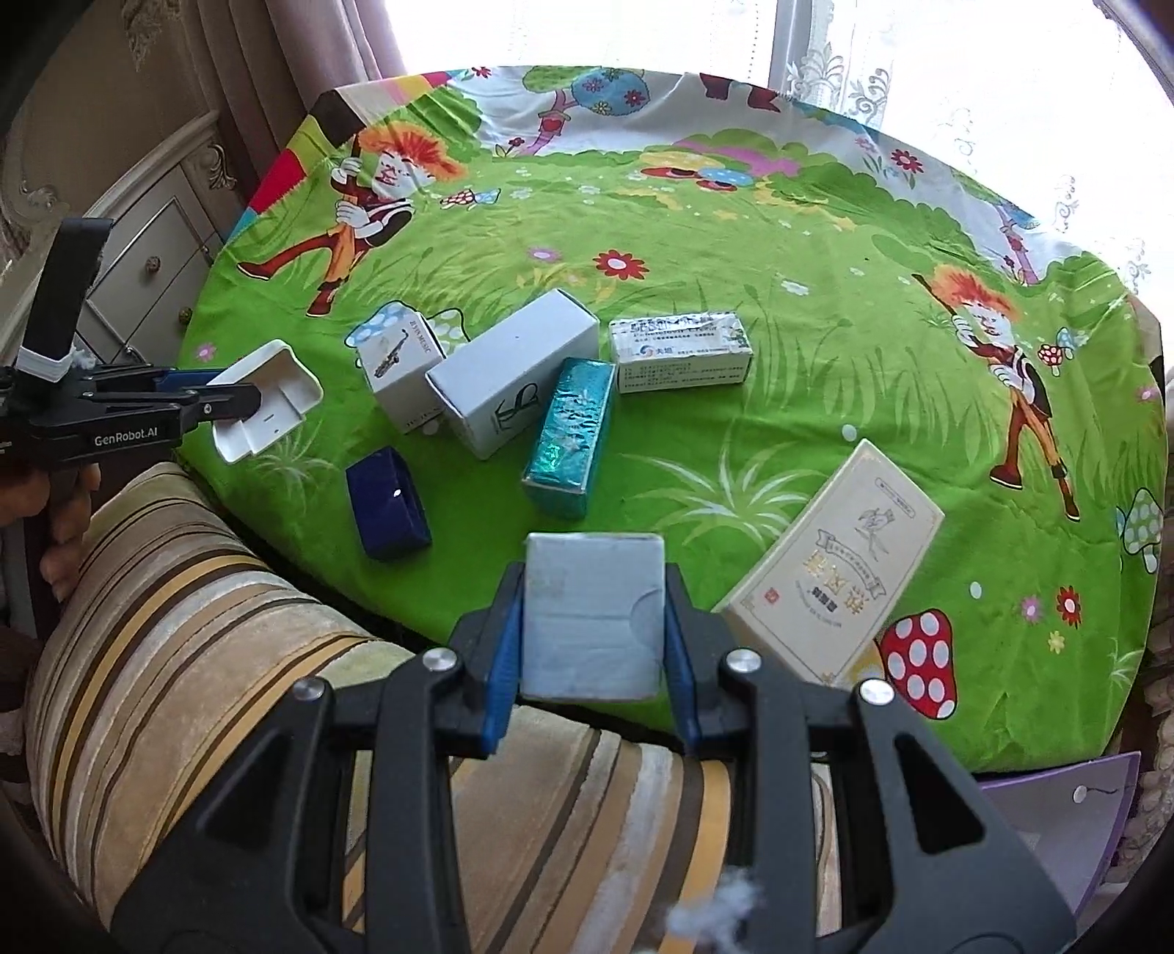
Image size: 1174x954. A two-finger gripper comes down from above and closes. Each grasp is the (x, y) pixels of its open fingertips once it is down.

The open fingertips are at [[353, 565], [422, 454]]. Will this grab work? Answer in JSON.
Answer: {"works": true}

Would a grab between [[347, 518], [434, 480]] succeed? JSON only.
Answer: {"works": true}

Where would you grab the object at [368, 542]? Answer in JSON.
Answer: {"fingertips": [[350, 531], [437, 490]]}

